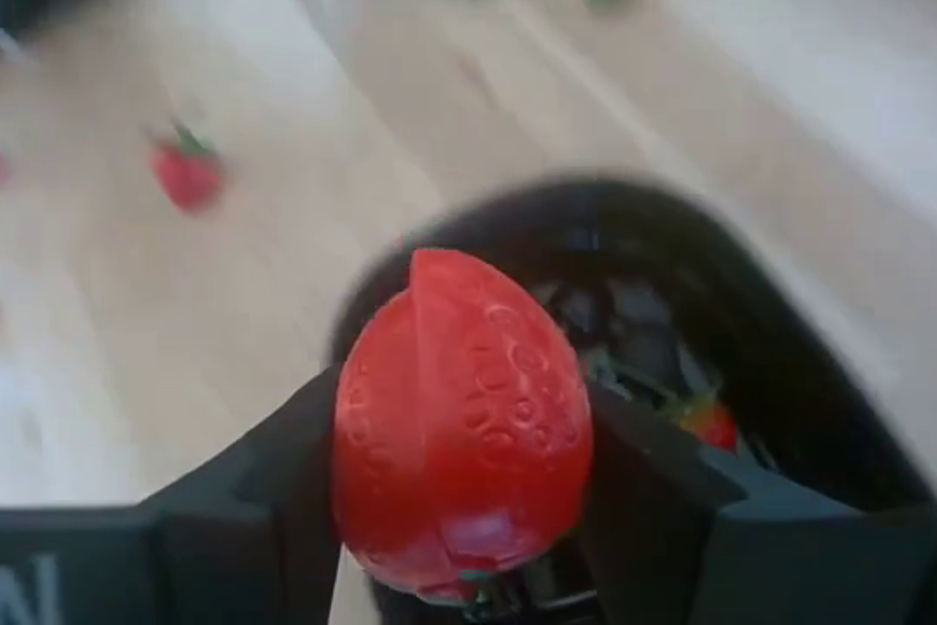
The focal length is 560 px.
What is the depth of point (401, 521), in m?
0.077
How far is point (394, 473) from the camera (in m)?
0.077
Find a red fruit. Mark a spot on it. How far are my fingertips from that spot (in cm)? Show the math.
Where the fingertips would meet: at (457, 407), depth ≈ 10.9 cm
Red fruit: at (462, 427), depth ≈ 7.6 cm
Forward = object depth − fingertip depth = 7.6 − 10.9 = -3.3 cm
Right of the fingertips ≈ -0.3 cm
Down from the fingertips ≈ -0.3 cm
Distance = √(forward² + right² + down²) = √((-3.3)² + (-0.3)² + (-0.3)²) = 3.3 cm
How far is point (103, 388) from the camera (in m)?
0.285
